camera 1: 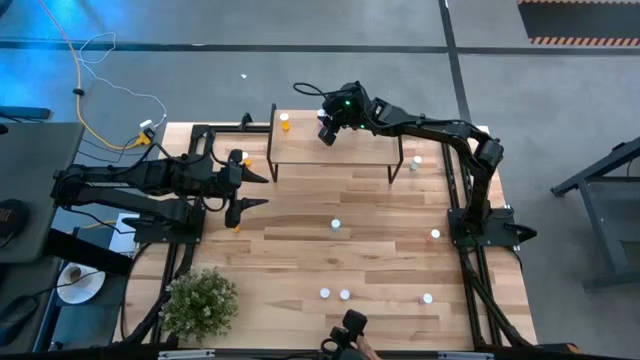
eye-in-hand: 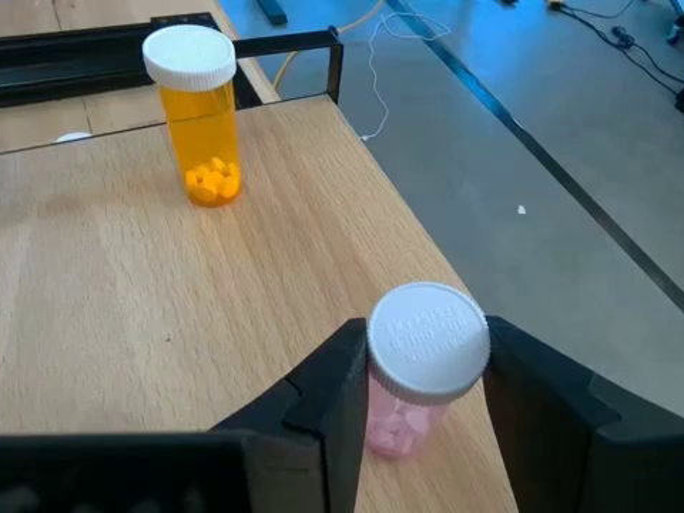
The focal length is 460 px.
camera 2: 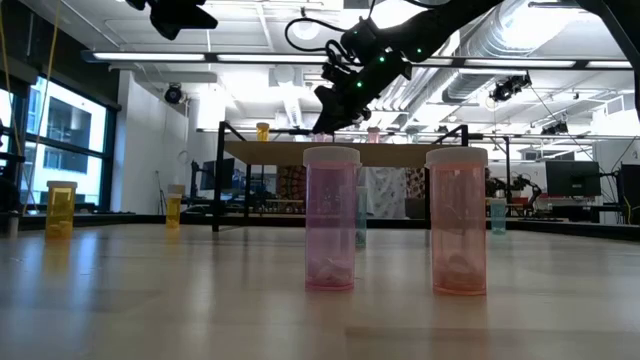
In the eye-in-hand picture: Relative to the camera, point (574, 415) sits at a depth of 0.06 meters.
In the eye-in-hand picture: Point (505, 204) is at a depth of 1.58 meters.
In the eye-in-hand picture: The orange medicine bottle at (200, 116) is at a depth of 0.15 meters.
